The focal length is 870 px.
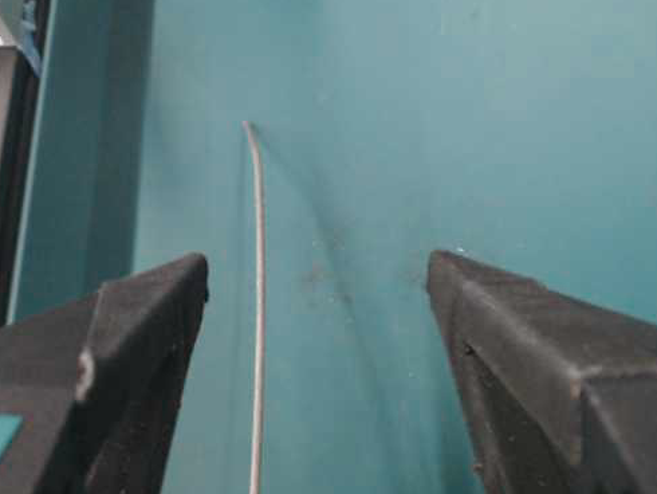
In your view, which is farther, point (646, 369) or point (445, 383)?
point (445, 383)

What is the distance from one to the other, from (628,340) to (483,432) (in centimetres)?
4.0

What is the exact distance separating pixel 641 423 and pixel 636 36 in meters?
0.229

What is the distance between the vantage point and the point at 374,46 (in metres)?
0.281

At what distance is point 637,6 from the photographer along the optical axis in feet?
0.933

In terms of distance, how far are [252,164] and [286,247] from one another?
0.097 ft

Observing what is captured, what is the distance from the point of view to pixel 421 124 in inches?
10.60

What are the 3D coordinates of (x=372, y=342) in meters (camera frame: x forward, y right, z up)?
(0.242, 0.012, -0.026)

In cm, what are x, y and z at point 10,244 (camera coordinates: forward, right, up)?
(23.0, -8.5, 0.1)

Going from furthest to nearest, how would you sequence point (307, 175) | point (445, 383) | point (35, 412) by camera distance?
point (307, 175) > point (445, 383) > point (35, 412)

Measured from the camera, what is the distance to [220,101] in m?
0.273

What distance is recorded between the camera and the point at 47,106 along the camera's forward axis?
0.273 m

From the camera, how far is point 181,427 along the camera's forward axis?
234mm

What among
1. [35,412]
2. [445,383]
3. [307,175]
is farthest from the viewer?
[307,175]

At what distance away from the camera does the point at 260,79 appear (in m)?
0.276

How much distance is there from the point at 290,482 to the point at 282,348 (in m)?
0.036

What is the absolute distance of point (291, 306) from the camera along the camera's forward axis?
0.247m

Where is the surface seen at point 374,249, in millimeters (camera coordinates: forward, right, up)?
(253, 13, -1)

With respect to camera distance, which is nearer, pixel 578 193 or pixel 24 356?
pixel 24 356

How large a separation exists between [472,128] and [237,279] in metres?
0.085

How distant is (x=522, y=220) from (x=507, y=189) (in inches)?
0.42

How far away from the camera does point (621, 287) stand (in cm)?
24.6
